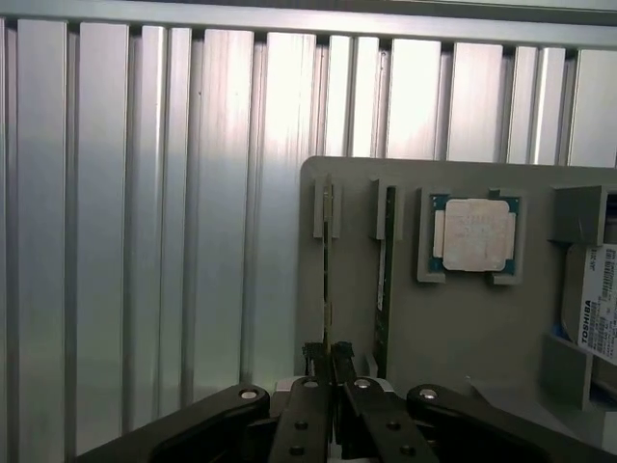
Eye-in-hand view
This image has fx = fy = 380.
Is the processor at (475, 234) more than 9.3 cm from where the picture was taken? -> Yep.
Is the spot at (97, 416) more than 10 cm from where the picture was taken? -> Yep.
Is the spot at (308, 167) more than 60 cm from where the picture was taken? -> Nope.
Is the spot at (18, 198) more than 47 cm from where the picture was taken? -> Nope.
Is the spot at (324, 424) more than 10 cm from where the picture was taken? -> Nope.
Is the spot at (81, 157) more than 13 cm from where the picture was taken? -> Yep.
